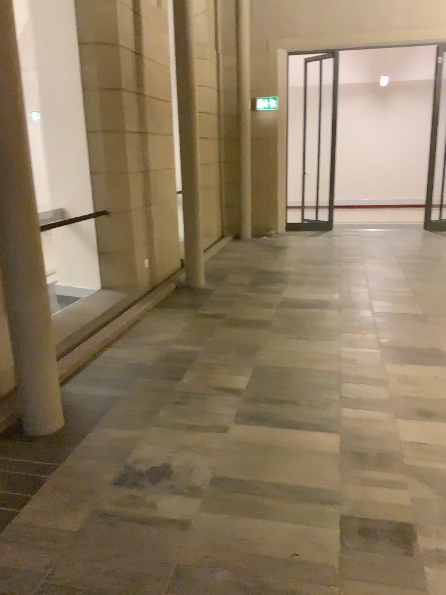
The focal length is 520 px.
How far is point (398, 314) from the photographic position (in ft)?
15.7

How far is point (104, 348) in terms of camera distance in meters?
4.10

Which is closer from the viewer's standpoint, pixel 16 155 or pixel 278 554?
pixel 278 554

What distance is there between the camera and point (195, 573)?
1913 millimetres

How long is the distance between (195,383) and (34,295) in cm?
125

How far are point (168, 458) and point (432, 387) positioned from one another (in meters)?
1.79

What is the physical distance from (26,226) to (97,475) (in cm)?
130

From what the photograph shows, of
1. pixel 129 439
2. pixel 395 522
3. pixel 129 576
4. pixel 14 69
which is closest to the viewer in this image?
pixel 129 576

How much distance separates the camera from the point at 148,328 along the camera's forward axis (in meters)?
4.54

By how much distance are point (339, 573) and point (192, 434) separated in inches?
45.8

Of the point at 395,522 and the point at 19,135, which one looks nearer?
the point at 395,522

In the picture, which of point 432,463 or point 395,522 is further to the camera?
point 432,463

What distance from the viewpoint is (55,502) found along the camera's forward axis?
7.60ft

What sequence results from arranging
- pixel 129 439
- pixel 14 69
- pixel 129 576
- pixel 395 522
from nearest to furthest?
1. pixel 129 576
2. pixel 395 522
3. pixel 14 69
4. pixel 129 439

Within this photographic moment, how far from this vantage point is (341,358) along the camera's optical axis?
12.7 ft

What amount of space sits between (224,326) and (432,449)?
222cm

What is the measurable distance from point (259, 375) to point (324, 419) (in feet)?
2.29

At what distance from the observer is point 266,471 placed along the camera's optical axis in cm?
253

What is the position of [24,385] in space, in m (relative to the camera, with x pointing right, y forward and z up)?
(-1.10, 2.90, -0.49)

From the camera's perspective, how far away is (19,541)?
82.2 inches

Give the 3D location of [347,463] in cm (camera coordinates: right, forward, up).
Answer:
(61, 257, -82)

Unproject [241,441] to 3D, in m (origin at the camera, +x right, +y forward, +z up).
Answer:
(0.10, 2.80, -0.77)

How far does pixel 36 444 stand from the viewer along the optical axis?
281 centimetres
